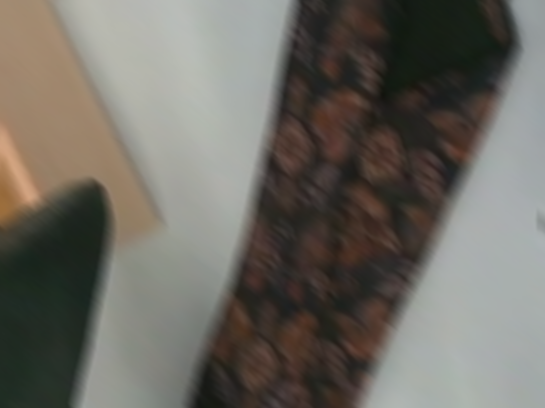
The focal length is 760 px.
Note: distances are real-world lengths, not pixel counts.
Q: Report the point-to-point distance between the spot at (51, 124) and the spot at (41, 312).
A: 22.3 centimetres.
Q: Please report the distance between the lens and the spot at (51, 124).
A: 32.7 centimetres.
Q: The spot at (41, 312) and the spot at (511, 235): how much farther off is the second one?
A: 14.3 centimetres.
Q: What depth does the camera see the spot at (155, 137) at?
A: 33.4 centimetres.
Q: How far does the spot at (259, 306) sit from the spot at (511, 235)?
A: 10.6 centimetres.
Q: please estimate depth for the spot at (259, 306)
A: 31.2 centimetres.
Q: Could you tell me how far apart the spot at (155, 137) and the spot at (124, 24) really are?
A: 5.2 centimetres.
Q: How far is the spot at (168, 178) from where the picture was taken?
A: 33.2 centimetres.
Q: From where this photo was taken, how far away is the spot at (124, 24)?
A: 33.8 centimetres.
